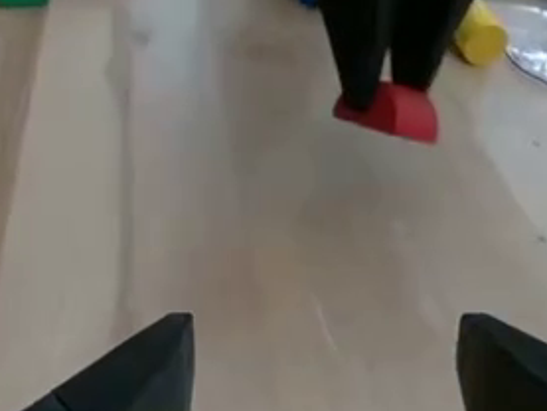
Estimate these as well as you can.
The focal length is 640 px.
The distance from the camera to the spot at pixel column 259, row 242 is 26.4 centimeters.
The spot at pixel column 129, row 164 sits 28.2 centimeters from the camera.
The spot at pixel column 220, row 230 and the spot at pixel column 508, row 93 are 23.9 centimeters apart.
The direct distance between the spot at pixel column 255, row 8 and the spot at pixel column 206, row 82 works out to 10.3 centimeters.
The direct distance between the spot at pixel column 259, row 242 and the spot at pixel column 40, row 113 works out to 12.1 centimeters.
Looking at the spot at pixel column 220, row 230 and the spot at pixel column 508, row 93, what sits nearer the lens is the spot at pixel column 220, row 230.
